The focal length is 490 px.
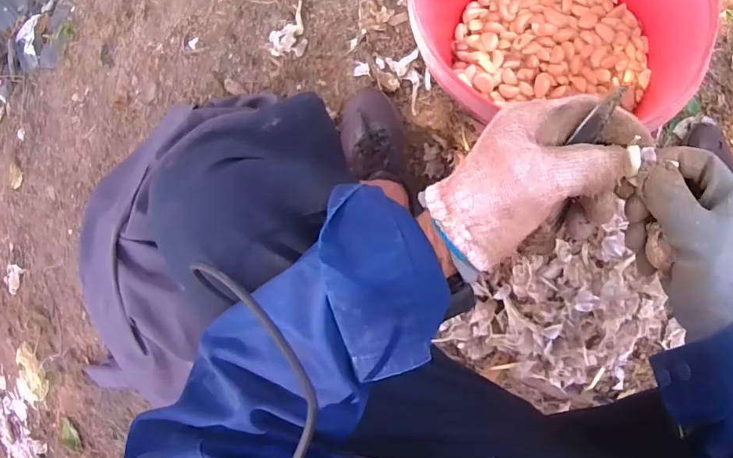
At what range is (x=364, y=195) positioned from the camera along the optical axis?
1.106 feet

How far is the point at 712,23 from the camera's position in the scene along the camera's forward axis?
0.343m

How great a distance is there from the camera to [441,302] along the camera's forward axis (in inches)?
12.45

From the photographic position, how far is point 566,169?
0.861 ft

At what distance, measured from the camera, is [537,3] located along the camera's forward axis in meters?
0.563

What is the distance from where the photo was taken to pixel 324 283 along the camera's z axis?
0.990 ft

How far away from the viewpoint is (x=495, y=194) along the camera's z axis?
0.274m

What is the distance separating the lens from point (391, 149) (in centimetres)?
71.3

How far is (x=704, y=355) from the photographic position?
0.256 meters
